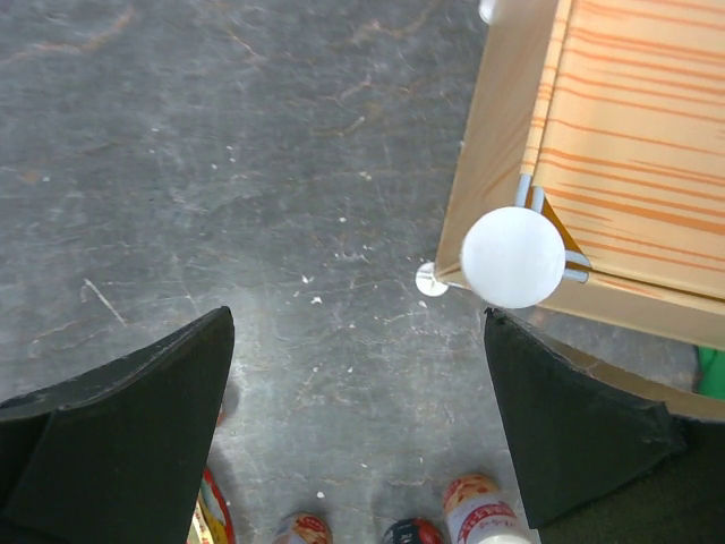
Q1. how far r the fingers from the white-lidded can at <479, 518>
A1. 303 mm

